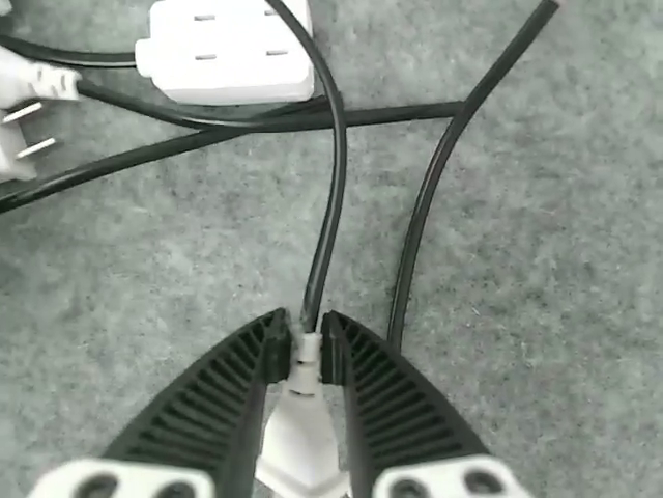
Let me know the depth of pixel column 27, row 375. Use a full sentence. Answer: Pixel column 27, row 375 has a depth from the camera of 16.8 cm.
Would you say pixel column 324, row 307 or pixel column 276, row 374 is farther from the camera? Use a full sentence. Answer: In this photo, of pixel column 324, row 307 and pixel column 276, row 374, the more distant one is pixel column 324, row 307.
What distance separates pixel column 450, row 360 from pixel column 26, row 308? Use a full sentence. Answer: The distance from pixel column 450, row 360 to pixel column 26, row 308 is 15.0 cm.
I want to know how far pixel column 27, row 375 is from pixel column 210, row 132. Use a full sentence. Answer: A straight line from pixel column 27, row 375 to pixel column 210, row 132 would be 10.8 cm long.
Depth to pixel column 26, row 308, please. Use a full sentence. Answer: The camera is separated from pixel column 26, row 308 by 16.7 cm.
depth from camera for pixel column 24, row 32
Use a full sentence. Answer: The camera sees pixel column 24, row 32 at a depth of 16.2 cm.
How far is pixel column 324, row 307 located from pixel column 276, row 374? Use a full sentence. Answer: Going straight from pixel column 324, row 307 to pixel column 276, row 374 covers 5.3 cm.
If I'm looking through this camera, how far away is pixel column 210, row 132? Use a full sentence. Answer: The estimated depth of pixel column 210, row 132 from the camera is 16.0 cm.
